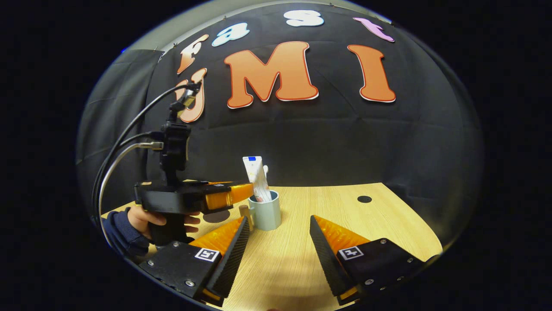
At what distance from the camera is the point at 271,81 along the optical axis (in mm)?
423

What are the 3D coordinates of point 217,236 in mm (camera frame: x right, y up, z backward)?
(-54, -78, -97)

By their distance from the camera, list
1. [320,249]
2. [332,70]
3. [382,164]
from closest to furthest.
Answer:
[320,249] < [332,70] < [382,164]

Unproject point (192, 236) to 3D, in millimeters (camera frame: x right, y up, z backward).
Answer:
(-218, -226, -251)

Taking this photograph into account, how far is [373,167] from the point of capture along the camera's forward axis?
18.09 inches

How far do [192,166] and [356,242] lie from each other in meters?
0.839

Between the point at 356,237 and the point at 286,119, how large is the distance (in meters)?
0.458

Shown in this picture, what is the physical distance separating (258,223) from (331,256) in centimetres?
27.1

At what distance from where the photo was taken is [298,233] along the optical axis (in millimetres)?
281

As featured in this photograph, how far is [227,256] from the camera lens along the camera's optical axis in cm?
6.9

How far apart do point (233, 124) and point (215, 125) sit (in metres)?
0.093

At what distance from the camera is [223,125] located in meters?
0.541

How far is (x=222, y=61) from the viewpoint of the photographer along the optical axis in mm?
423

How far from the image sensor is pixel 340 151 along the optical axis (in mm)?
475

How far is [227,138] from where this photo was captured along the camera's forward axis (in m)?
0.565

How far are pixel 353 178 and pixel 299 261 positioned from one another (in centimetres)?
43.9

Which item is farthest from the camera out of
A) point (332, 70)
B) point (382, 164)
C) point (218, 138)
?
point (218, 138)

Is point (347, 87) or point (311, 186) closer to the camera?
point (347, 87)

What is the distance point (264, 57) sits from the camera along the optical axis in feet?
1.273

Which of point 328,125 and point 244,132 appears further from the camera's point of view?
point 244,132

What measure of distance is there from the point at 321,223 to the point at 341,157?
1.387 feet

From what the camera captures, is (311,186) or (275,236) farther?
(311,186)

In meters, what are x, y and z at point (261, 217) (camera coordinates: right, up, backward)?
(-0.037, -0.154, -0.295)
